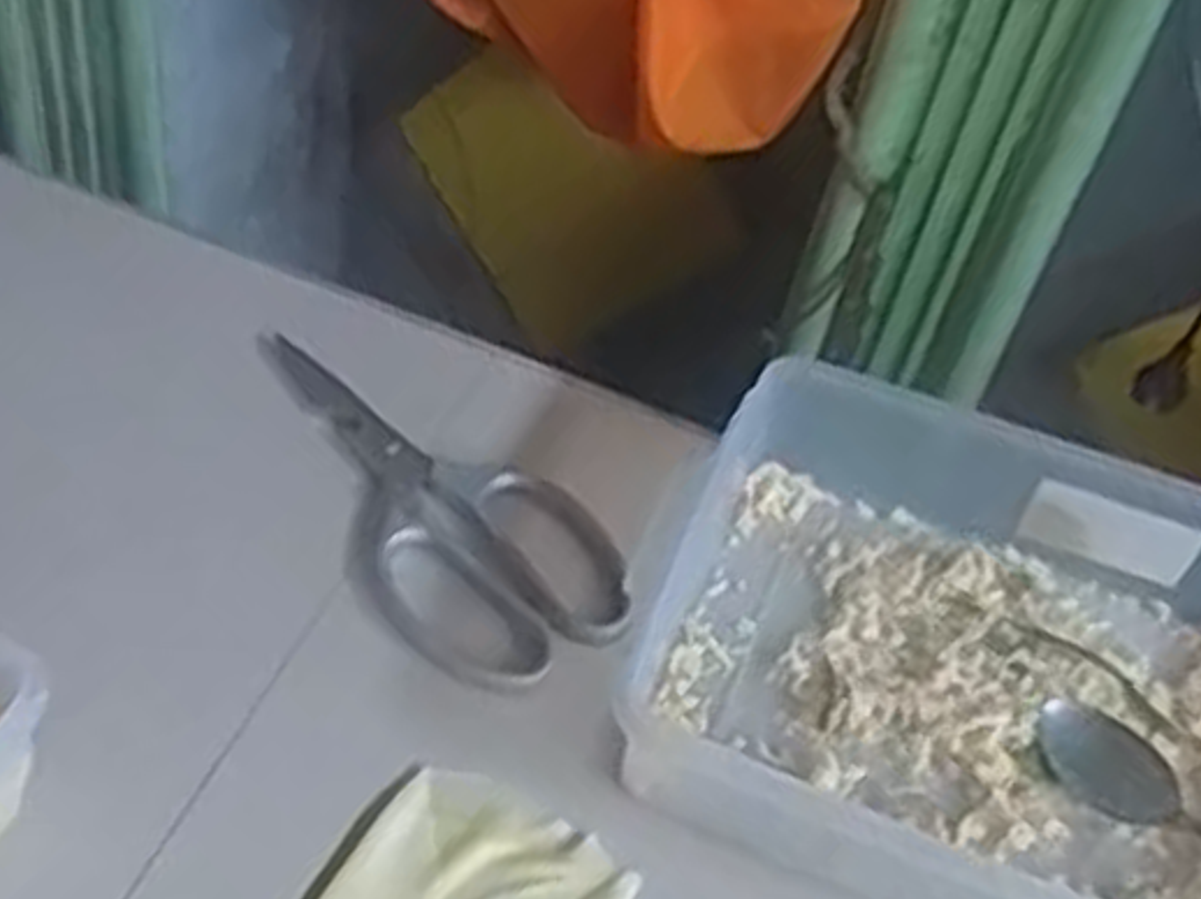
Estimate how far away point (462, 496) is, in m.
0.67
